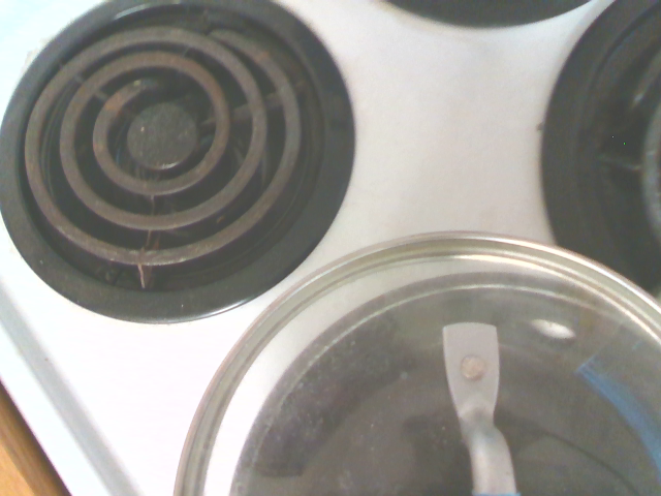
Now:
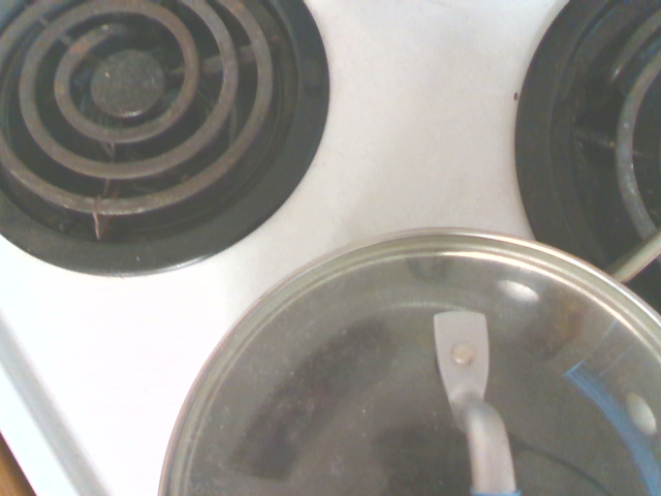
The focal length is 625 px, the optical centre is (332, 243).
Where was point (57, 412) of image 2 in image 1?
[114, 458]
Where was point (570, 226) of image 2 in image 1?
[600, 255]
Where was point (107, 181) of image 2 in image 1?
[149, 232]
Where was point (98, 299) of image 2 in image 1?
[146, 346]
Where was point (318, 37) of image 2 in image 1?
[342, 80]
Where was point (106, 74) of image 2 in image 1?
[142, 129]
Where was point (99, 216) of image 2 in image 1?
[144, 267]
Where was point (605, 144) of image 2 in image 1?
[630, 167]
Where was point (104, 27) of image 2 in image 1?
[137, 82]
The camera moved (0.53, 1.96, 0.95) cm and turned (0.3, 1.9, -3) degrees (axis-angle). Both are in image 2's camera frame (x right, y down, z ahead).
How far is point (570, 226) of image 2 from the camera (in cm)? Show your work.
Match in image 1: (600, 255)
Lens distortion: small
Without the rotation = (600, 255) rotated by (-0.3, -1.9, 3) degrees = (575, 271)
Shift in y = 271 - 226 = 45 px
Pixels from centre = 271 - 243 = 28 px
Depth = (focal length * move down - pixels from centre * move ahead) / shift = (625 * 1.96 - 28 * 0.95) / 45 = (1225 - 26.6) / 45 = 1198.4 / 45 = 26.6 cm
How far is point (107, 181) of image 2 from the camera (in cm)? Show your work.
Match in image 1: (149, 232)
Lens distortion: small
Without the rotation = (149, 232) rotated by (-0.3, -1.9, 3) degrees = (127, 225)
Shift in y = 225 - 181 = 44 px
Pixels from centre = 225 - 243 = -18 px
Depth = (focal length * move down - pixels from centre * move ahead) / shift = (625 * 1.96 - (-18) * 0.95) / 44 = (1225 - (-17.1)) / 44 = 1242.1 / 44 = 28.2 cm
